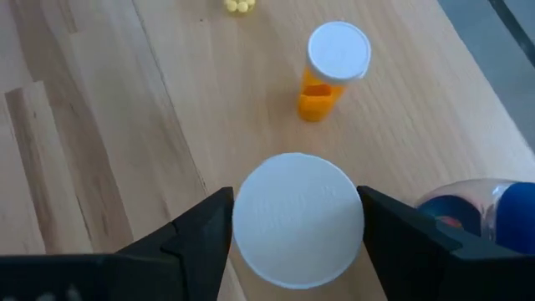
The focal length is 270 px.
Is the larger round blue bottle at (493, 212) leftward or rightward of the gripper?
right
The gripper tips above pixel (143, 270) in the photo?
yes
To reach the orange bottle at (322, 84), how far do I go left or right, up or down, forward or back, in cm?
right by 1.1 / up by 4.1 / forward by 2.6
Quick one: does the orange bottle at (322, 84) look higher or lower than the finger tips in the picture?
higher
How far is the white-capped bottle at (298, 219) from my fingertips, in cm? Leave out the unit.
2.2
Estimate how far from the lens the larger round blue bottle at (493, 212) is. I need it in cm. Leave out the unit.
9.2
